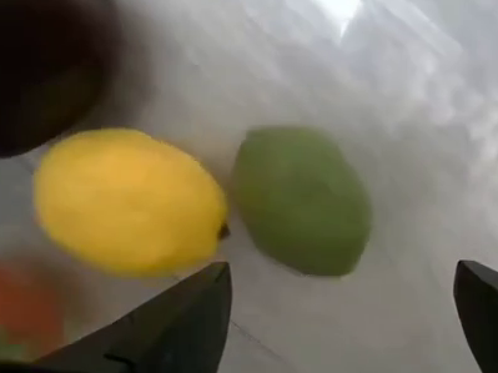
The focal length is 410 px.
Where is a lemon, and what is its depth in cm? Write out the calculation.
Position in the image: (130, 200)
Edges: (39, 165), (217, 244)
Size in the image = √((217 - 39)² + (244 - 165)²) = 195 px
Actual size ≈ 6.0 cm
Depth = focal length · actual size / size in the image = 410 · 6.0 / 195 = 12.6 cm
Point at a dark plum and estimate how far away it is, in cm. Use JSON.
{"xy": [1, 60], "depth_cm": 11.0}
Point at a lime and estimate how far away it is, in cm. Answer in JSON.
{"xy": [301, 200], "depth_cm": 17.1}
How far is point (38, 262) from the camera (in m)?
0.190
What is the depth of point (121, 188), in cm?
12.1
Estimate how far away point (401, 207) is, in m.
0.169
